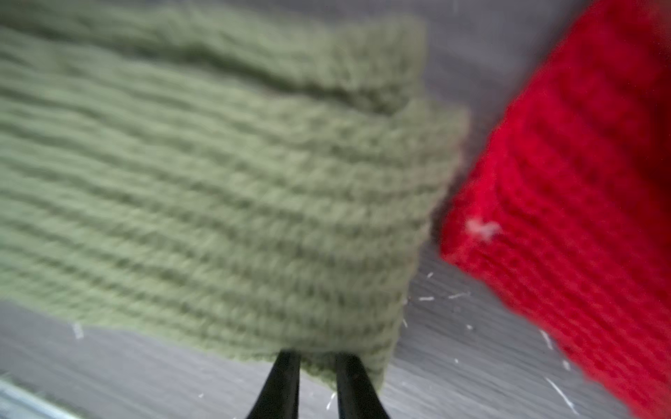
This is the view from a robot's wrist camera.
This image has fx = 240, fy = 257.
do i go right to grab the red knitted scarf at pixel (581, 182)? Yes
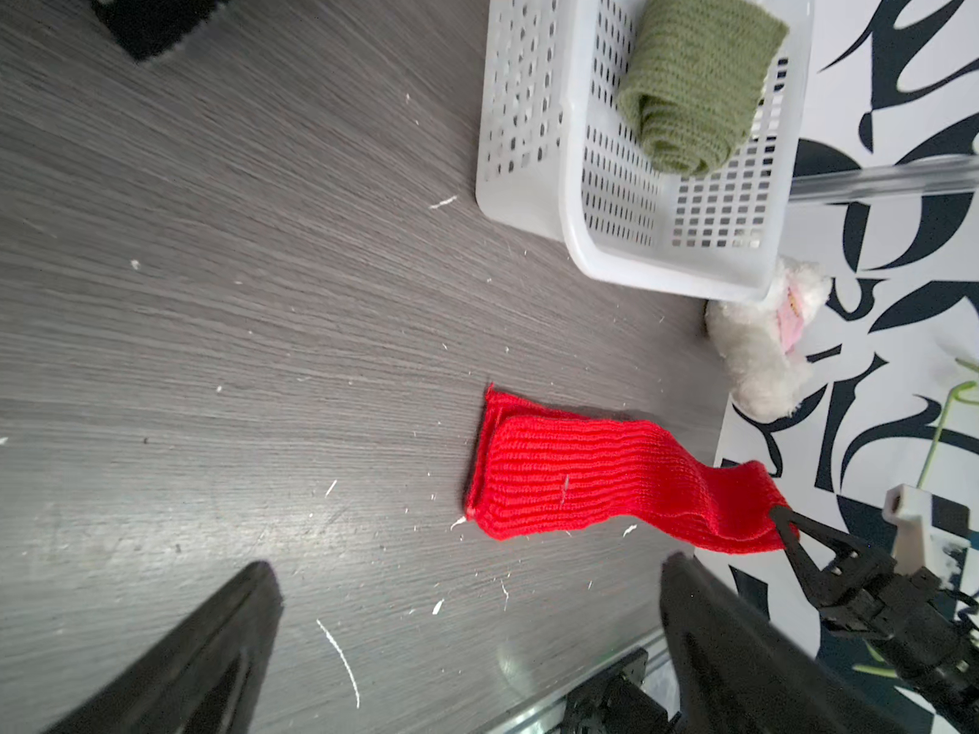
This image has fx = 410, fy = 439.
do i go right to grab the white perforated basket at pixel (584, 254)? Yes
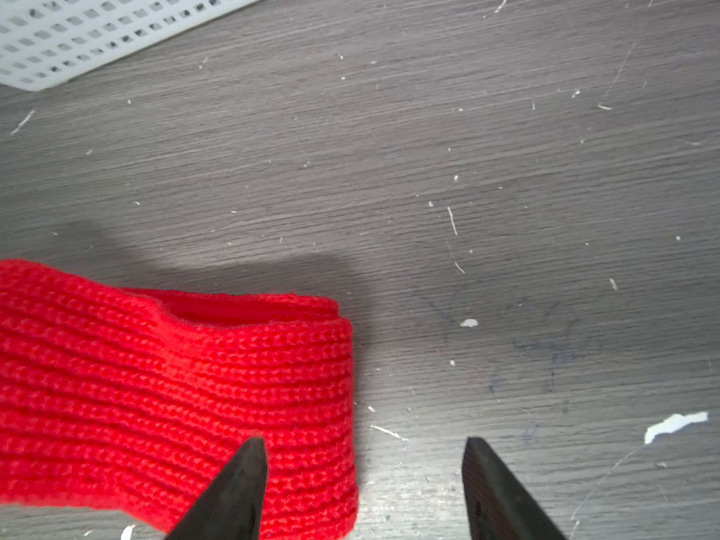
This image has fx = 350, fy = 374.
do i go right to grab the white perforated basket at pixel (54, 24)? No
